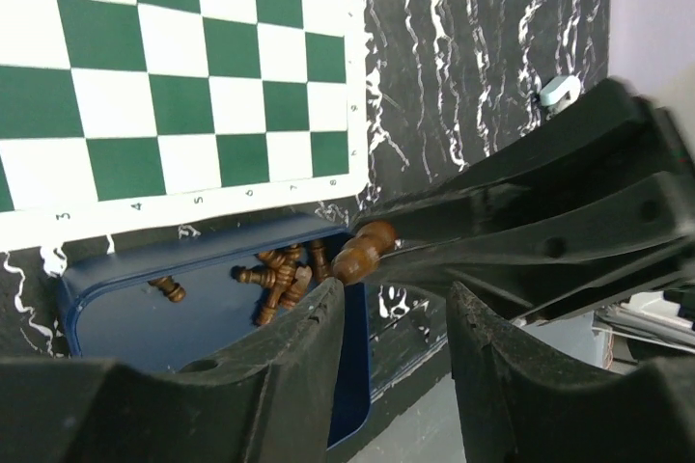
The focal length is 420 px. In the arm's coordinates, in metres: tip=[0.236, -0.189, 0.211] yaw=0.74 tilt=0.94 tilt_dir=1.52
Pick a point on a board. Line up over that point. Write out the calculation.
Board: at (180, 103)
Spot straight below the gripper: (196, 205)
Gap right in the picture: about -0.003 m
Gap up in the picture: about 0.066 m
Picture right, in the arm's axes = (cos(yaw), sin(yaw)) = (cos(0.74), sin(0.74)) = (0.738, 0.674)
Picture up, in the arm's axes = (-sin(yaw), cos(yaw)) = (-0.674, 0.738)
Move = gap right * picture right + gap up * picture up = -0.003 * (0.738, 0.674) + 0.066 * (-0.674, 0.738) = (-0.047, 0.047) m
New position = tip + move = (0.236, -0.189) + (-0.047, 0.047) = (0.189, -0.142) m
Length of the move = sqrt((-0.047)^2 + 0.047^2) = 0.066 m
Lined up already (within 0.02 m)? 0.066 >= 0.02, so no
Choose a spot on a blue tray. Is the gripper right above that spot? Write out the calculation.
Blue tray: at (125, 323)
Spot straight below the gripper: (196, 205)
Gap right in the picture: about -0.053 m
Gap up in the picture: about -0.070 m
Picture right, in the arm's axes = (cos(yaw), sin(yaw)) = (cos(0.74), sin(0.74)) = (0.738, 0.674)
Picture up, in the arm's axes = (-sin(yaw), cos(yaw)) = (-0.674, 0.738)
Move = gap right * picture right + gap up * picture up = -0.053 * (0.738, 0.674) + (-0.070) * (-0.674, 0.738) = (0.008, -0.087) m
New position = tip + move = (0.236, -0.189) + (0.008, -0.087) = (0.244, -0.276) m
Length of the move = sqrt(0.008^2 + (-0.087)^2) = 0.087 m
Lined up (within 0.02 m)? 0.087 >= 0.02, so no
